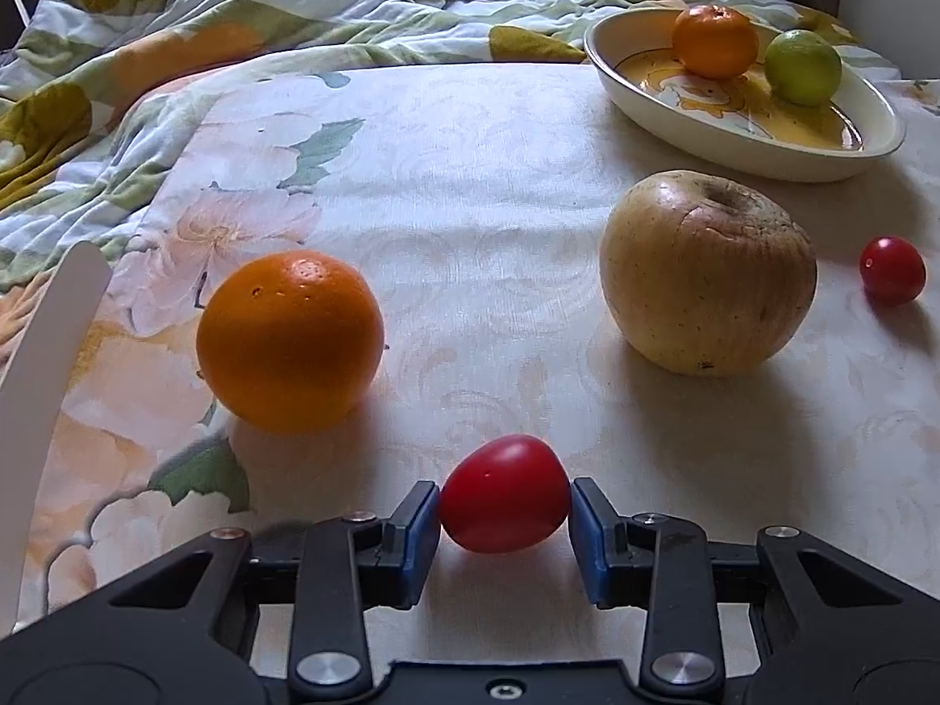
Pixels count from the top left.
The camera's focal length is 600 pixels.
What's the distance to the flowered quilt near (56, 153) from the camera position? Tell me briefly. 641 mm.
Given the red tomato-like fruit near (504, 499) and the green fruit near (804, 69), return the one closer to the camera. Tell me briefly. Should be the red tomato-like fruit.
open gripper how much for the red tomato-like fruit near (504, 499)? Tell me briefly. Roughly 32 mm.
